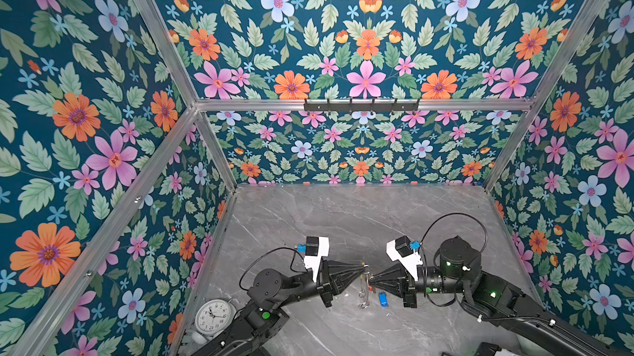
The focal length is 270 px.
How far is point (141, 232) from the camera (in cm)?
74.6
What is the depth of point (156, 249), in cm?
80.3
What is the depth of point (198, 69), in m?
0.867
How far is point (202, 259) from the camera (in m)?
1.044
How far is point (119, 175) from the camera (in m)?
0.669
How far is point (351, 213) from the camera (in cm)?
113.3
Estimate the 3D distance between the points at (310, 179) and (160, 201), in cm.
60.2
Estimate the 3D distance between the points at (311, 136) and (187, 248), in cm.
61.6
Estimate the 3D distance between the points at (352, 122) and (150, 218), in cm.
73.4
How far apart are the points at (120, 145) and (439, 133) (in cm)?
102.6
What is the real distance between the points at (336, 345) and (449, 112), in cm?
89.3
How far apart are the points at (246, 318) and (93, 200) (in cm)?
44.3
